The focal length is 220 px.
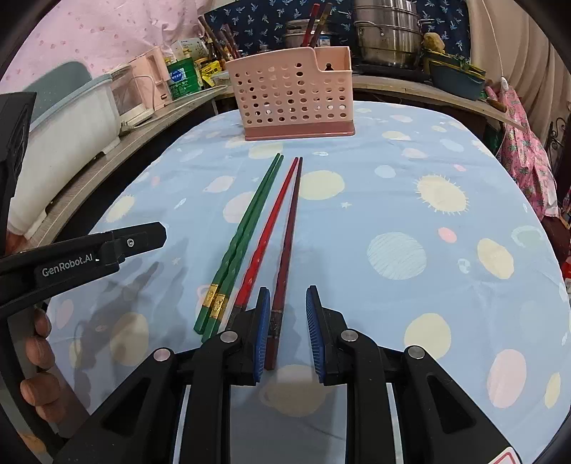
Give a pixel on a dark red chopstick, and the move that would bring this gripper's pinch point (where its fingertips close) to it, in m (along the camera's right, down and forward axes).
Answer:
(289, 235), offset (0.001, -0.040, 0.060)

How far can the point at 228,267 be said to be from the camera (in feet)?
0.576

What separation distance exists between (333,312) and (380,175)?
0.190 meters

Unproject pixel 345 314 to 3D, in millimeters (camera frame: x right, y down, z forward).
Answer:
(39, 49, 138)

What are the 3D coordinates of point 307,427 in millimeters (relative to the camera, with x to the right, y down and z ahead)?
(12, 108, 93)

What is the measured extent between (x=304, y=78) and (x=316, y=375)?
33.9cm

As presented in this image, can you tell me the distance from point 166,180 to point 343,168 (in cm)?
26.9

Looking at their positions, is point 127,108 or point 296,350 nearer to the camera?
point 296,350

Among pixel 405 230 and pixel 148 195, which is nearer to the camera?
pixel 405 230

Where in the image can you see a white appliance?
(71, 142)

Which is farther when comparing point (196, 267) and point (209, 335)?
point (196, 267)

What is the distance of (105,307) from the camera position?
16.7 cm

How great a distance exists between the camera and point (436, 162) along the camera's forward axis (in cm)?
23.3

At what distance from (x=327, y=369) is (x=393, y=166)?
0.247 meters

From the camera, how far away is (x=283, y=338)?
0.134 m

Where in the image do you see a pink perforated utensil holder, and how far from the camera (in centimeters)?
(291,95), 27.6 centimeters

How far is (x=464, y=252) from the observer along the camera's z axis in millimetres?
145

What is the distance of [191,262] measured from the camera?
18.9 cm

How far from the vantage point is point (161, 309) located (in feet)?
0.524

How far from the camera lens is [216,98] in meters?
0.621
